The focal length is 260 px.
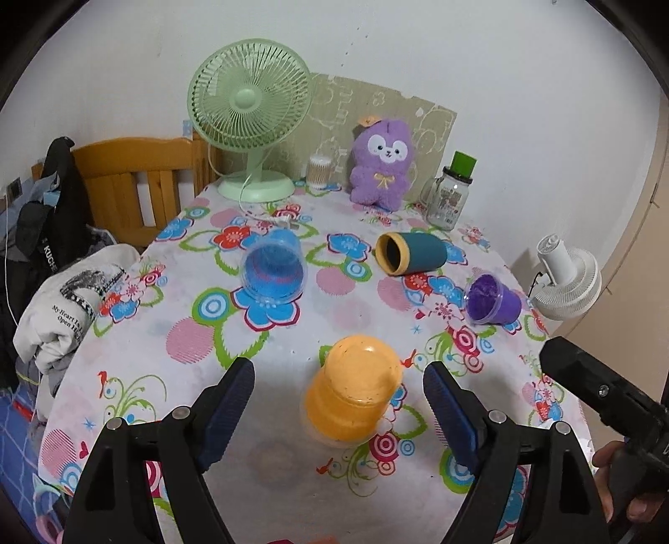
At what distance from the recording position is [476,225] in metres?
0.64

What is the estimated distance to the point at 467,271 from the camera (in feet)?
1.43

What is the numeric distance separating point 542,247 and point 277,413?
2.773 ft

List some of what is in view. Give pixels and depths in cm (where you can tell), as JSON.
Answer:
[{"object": "wooden chair", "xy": [138, 184], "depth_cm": 55.2}, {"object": "purple plush toy", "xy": [382, 161], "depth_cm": 49.6}, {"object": "blue cup", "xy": [271, 268], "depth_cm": 32.7}, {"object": "white fan", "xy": [565, 278]}, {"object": "green fan", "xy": [251, 117], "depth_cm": 33.1}, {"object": "green lid", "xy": [463, 165], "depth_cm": 45.1}]

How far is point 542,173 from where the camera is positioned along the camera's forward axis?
0.56 meters

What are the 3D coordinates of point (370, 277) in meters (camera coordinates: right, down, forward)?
(0.049, -0.020, 0.365)

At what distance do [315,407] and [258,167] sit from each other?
1.597 ft

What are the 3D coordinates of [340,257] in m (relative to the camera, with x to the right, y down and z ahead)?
(0.006, -0.052, 0.386)

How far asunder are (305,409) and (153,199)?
0.72 m

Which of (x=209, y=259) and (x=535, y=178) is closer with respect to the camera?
(x=209, y=259)

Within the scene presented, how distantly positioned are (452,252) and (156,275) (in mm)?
518

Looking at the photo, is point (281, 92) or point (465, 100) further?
point (465, 100)

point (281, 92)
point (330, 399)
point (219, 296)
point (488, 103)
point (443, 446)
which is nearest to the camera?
point (330, 399)

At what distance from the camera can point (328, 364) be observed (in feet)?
0.53

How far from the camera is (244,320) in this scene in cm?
26.8

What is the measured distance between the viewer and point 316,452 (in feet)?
0.60

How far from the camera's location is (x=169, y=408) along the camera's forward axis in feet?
0.58

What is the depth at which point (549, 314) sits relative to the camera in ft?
2.05
